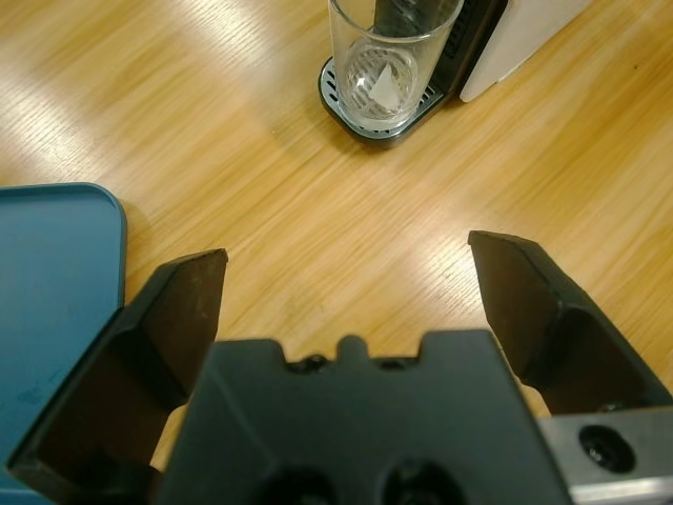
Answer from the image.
Prompt: How far from the camera would you say the point at x=39, y=392 is?
Response: Roughly 229 mm.

Prompt: Estimate depth: the flat teal plastic tray at pixel x=53, y=305.
Response: Roughly 238 mm.

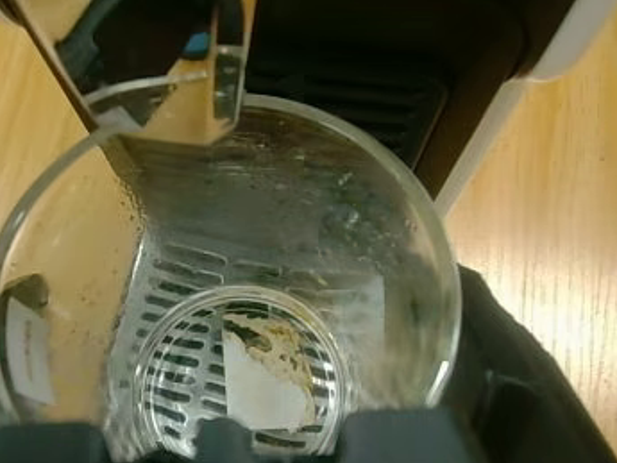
Prompt: How far from the camera would you say the point at x=567, y=374 is?
Response: Roughly 188 mm.

Prompt: Estimate depth: the point at x=331, y=54.
Response: Roughly 93 mm.

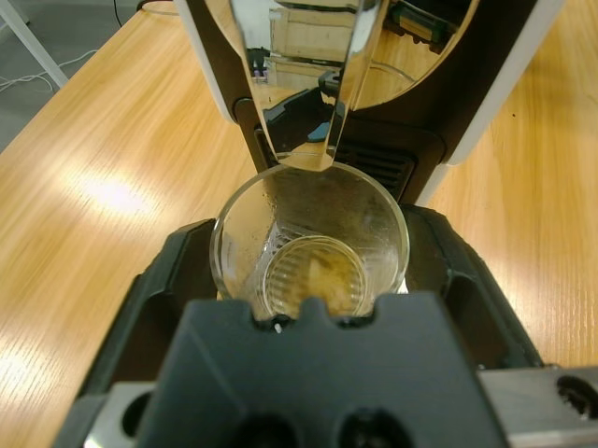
Prompt: How far from the camera would you say the point at x=348, y=138 is?
Response: Roughly 109 mm.

Prompt: Estimate depth: the point at x=208, y=196.
Response: Roughly 246 mm.

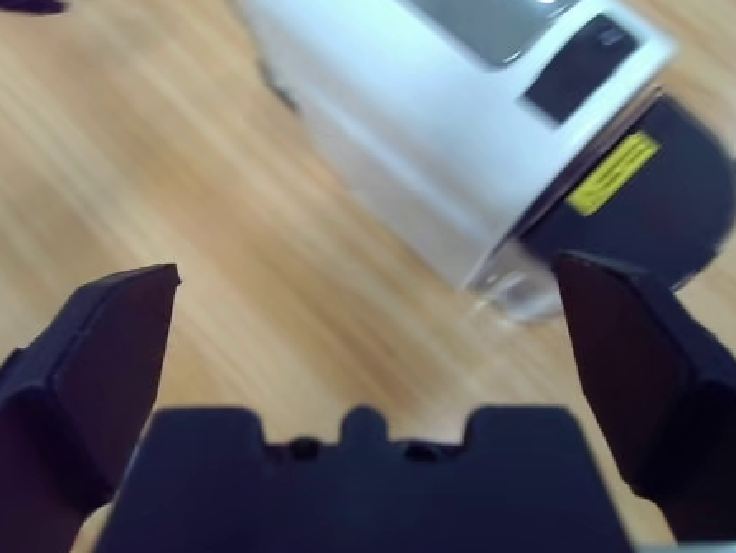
Prompt: How far from the camera would you say the point at x=670, y=420 is?
Response: Roughly 77 mm.

Prompt: Estimate depth: the coffee machine at pixel x=431, y=73.
Response: Roughly 206 mm.

